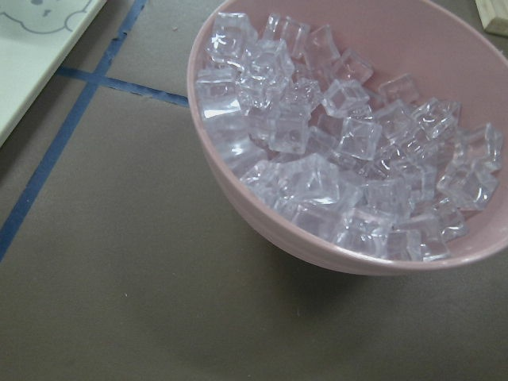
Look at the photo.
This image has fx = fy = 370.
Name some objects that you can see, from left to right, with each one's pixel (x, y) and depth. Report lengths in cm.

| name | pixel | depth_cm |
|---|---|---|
| white tray | [36, 36] | 30.8 |
| clear plastic ice cube | [216, 90] | 19.7 |
| clear plastic ice cube | [232, 32] | 21.8 |
| clear plastic ice cube | [288, 125] | 22.5 |
| clear plastic ice cube | [321, 50] | 26.7 |
| clear plastic ice cube | [340, 98] | 26.5 |
| clear plastic ice cube | [350, 65] | 27.6 |
| clear plastic ice cube | [359, 140] | 25.7 |
| clear plastic ice cube | [396, 121] | 26.2 |
| clear plastic ice cube | [404, 88] | 27.4 |
| clear plastic ice cube | [438, 118] | 25.3 |
| pink bowl | [447, 58] | 25.6 |
| clear plastic ice cube | [452, 222] | 21.8 |
| clear plastic ice cube | [472, 187] | 22.3 |
| clear plastic ice cube | [482, 144] | 23.1 |

